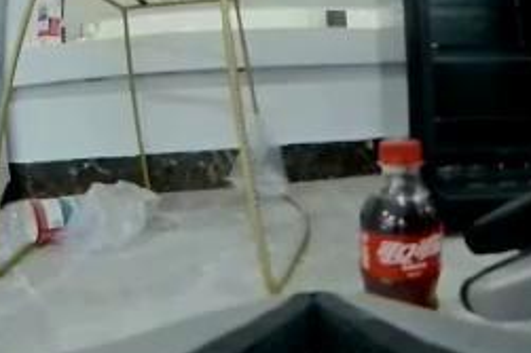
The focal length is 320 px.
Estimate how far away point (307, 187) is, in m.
0.751
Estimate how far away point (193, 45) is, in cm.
72.4
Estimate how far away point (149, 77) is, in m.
0.725
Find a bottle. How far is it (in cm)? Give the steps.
Location: (403, 229)
Edges: (360, 224), (441, 224)
Apparent size = 441 - 360 = 81 px
Physical size ≈ 5.4 cm
Depth = focal length · physical size / apparent size = 320 · 5.4 / 81 = 21.3 cm
